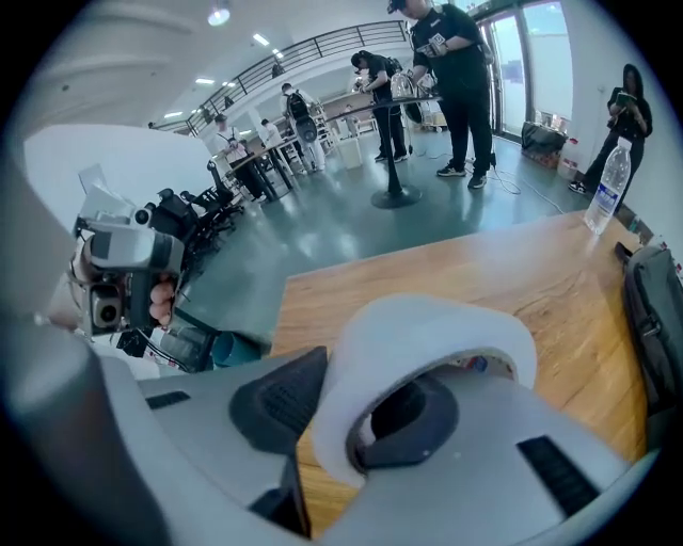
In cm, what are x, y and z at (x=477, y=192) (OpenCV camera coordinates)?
(108.0, -61.9, 99.5)

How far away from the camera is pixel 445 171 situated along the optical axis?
1201 millimetres

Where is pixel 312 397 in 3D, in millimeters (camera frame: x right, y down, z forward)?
(-18, 74, 79)

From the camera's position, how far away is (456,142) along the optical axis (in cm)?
97.1

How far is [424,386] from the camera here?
5.8 centimetres

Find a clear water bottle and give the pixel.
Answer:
(608, 182)

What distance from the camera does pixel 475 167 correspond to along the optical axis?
0.971 m

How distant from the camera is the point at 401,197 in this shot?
1.234m

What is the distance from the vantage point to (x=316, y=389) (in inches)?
3.31

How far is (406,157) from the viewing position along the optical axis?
66.04 inches

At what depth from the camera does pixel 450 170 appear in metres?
1.175

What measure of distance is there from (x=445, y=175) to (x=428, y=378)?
1.716 m
